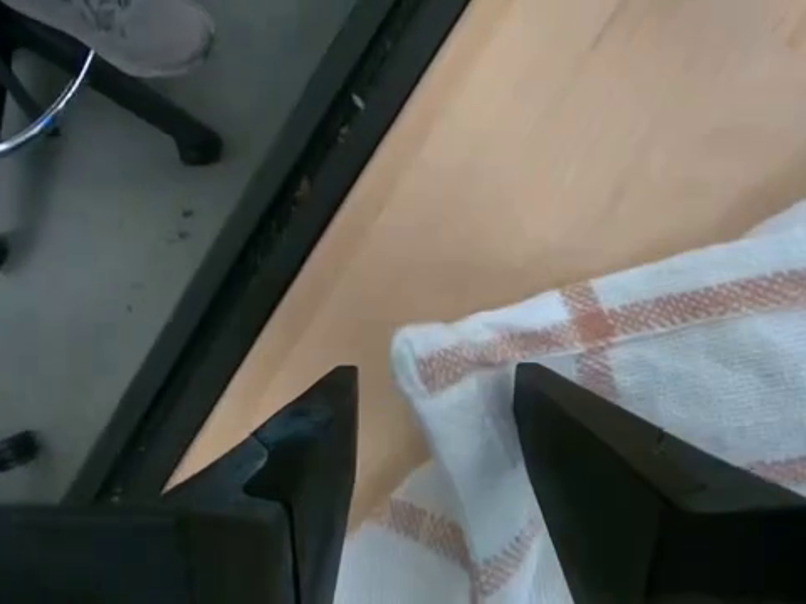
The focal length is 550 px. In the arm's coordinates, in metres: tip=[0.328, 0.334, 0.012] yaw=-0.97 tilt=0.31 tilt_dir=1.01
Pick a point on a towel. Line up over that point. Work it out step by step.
Towel: pixel (524, 351)
Going straight down, the gripper lands at: (437, 394)
Error right in the image ≈ 0.017 m
Error up in the image ≈ 0.009 m
Image right, in the arm's axes = (cos(yaw), sin(yaw)) = (cos(-0.97), sin(-0.97)) = (0.565, -0.825)
Image up, in the arm's axes = (-sin(yaw), cos(yaw)) = (0.825, 0.565)
Move = error right · image right + error up · image up = 0.017 · (0.565, -0.825) + 0.009 · (0.825, 0.565) = (0.017, -0.009) m
Goal = tip + move = (0.328, 0.334) + (0.017, -0.009) = (0.345, 0.325) m
Distance to move = √(0.017² + (-0.009)²) = 0.019 m
Already lined up (within 0.02 m)? 0.019 < 0.02, so yes
